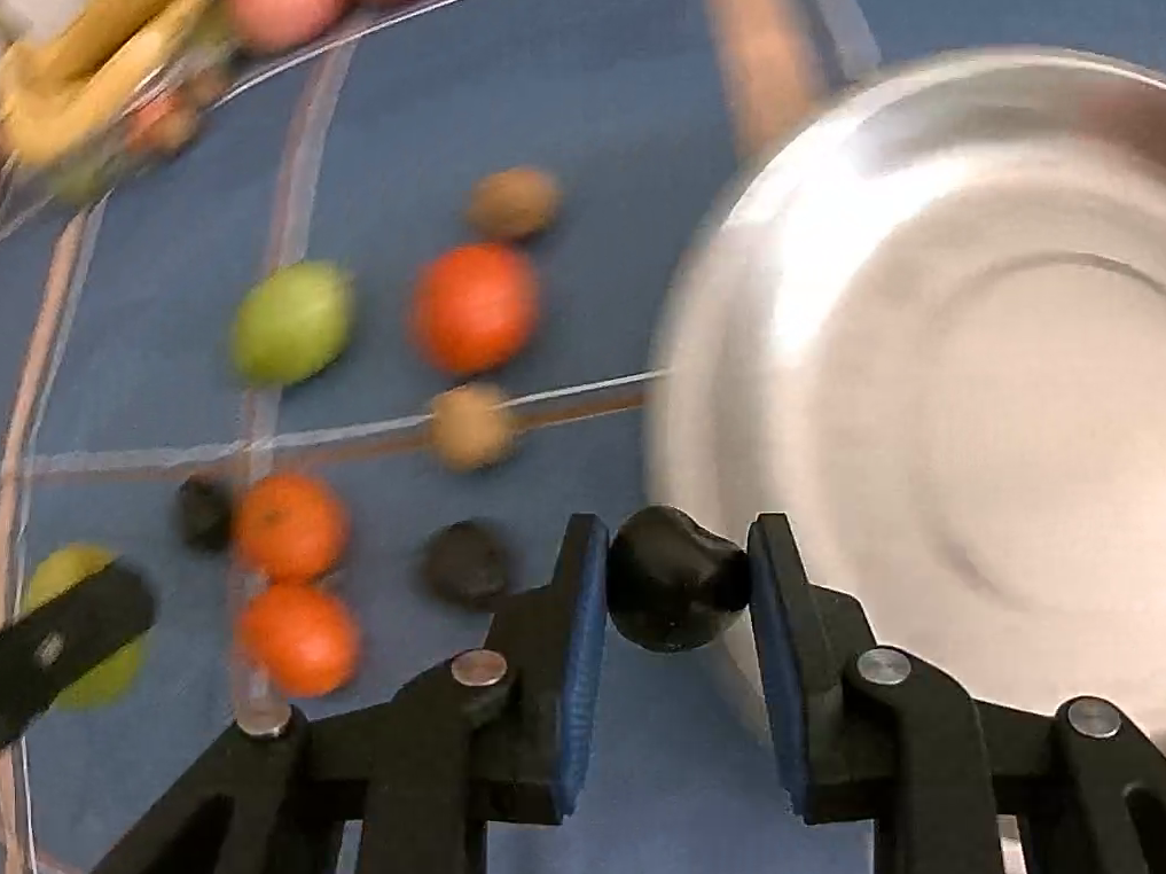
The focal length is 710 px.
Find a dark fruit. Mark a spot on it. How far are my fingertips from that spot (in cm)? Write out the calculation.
Where the fingertips would meet: pixel (675, 547), depth ≈ 12.9 cm
Dark fruit: pixel (675, 578), depth ≈ 10.9 cm
Ahead = object depth − fingertip depth = 10.9 − 12.9 = -2.0 cm
Right of the fingertips ≈ 0.0 cm
Down from the fingertips ≈ -0.1 cm
Total distance = √(ahead² + right² + down²) = √((-2.0)² + 0.0² + (-0.1)²) = 2.0 cm
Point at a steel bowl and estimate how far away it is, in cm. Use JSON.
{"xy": [1071, 381], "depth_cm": 17.6}
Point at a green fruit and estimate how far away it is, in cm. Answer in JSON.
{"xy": [294, 319], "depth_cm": 20.8}
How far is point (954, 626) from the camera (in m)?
0.16
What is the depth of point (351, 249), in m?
0.25
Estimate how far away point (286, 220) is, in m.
0.27
